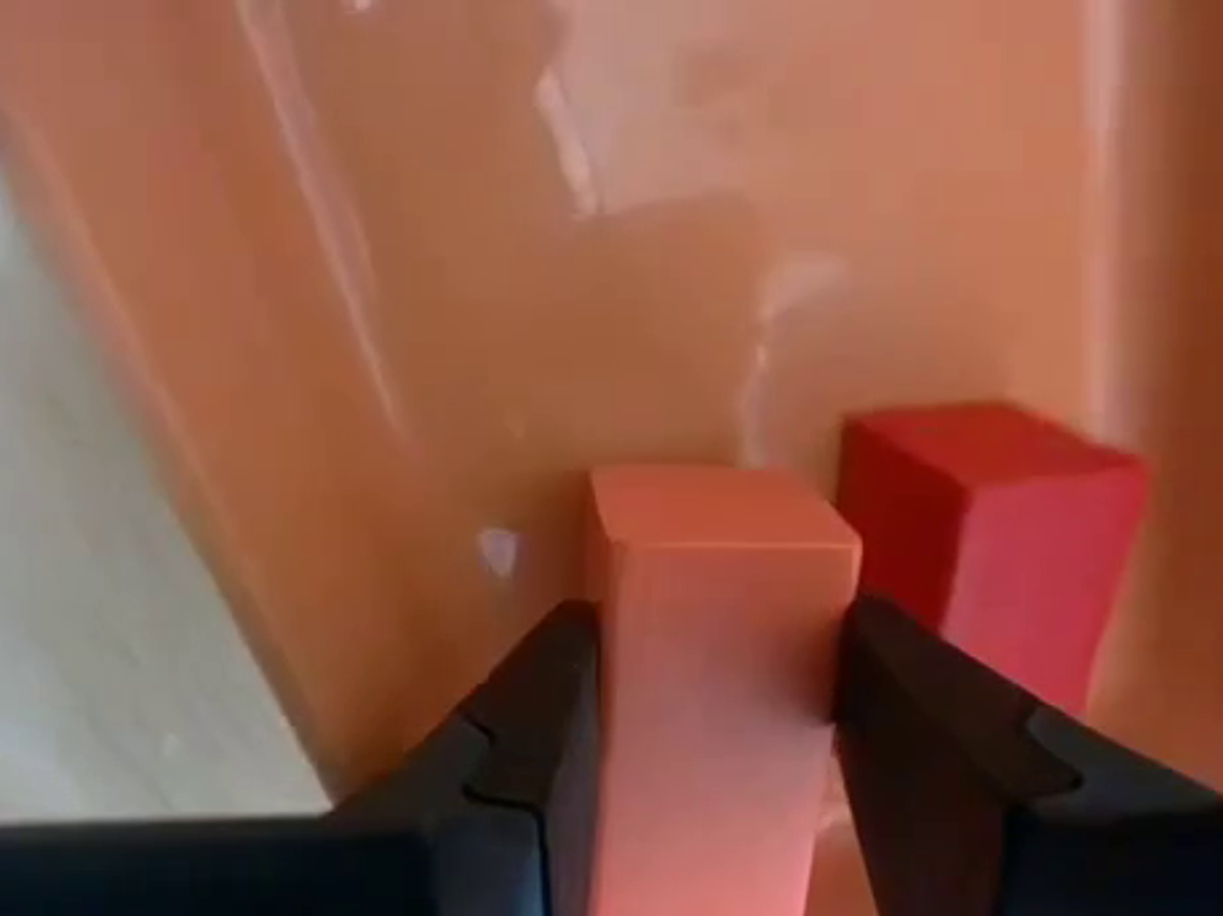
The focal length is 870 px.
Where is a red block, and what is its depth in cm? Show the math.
Location: (994, 506)
Edges: (840, 498), (1116, 582)
Size in the image = √((1116 - 840)² + (582 - 498)²) = 288 px
True size ≈ 3.9 cm
Depth = focal length × true size / size in the image = 870 × 3.9 / 288 = 11.8 cm
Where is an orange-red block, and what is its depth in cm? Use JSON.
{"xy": [727, 556], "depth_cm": 9.2}
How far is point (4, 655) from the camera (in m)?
0.116
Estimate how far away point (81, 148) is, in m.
0.096
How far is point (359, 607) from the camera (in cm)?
12.5
